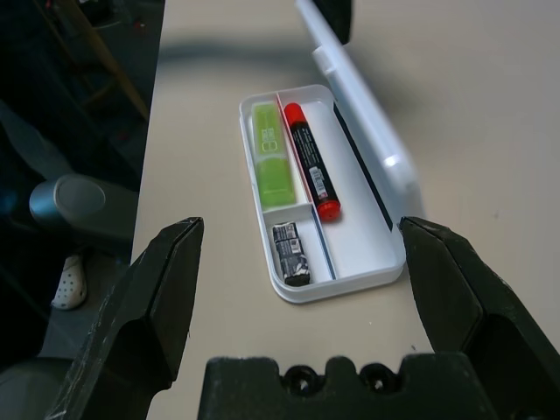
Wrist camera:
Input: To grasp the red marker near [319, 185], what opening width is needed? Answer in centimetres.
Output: 1.6 centimetres.
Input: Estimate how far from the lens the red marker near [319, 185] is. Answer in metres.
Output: 0.242 metres.
